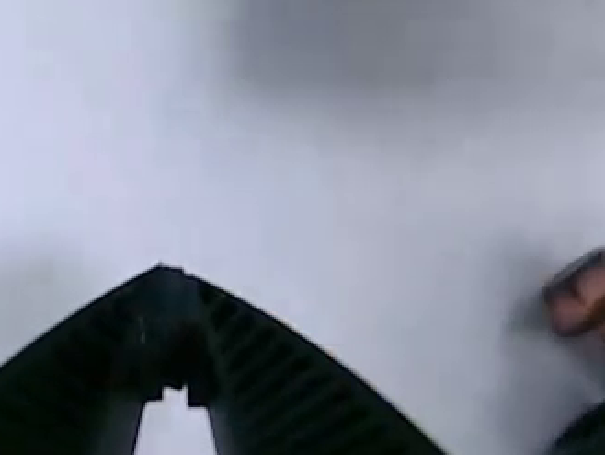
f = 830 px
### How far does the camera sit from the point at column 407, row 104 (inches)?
7.2 inches

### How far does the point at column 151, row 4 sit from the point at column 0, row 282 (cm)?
7.2 centimeters

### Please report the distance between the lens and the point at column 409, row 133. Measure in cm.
18.0 centimeters

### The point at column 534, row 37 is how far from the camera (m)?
0.189 meters

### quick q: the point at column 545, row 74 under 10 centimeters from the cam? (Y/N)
N

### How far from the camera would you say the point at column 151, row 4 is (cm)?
18.8 centimeters

